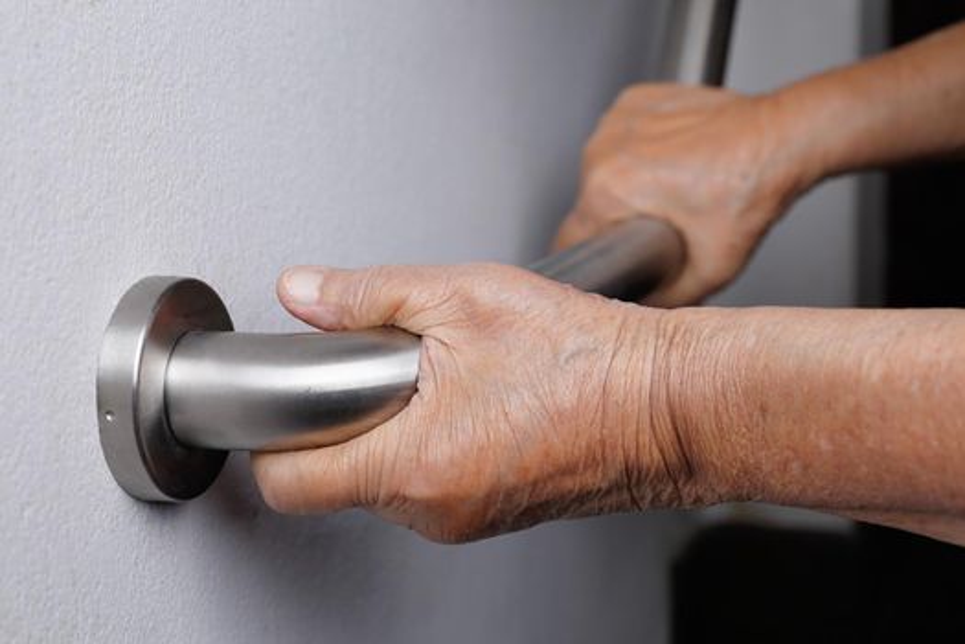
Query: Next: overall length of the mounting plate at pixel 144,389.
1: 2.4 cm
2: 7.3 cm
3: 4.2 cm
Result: 2
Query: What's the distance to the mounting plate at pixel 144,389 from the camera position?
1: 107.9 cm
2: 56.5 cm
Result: 2
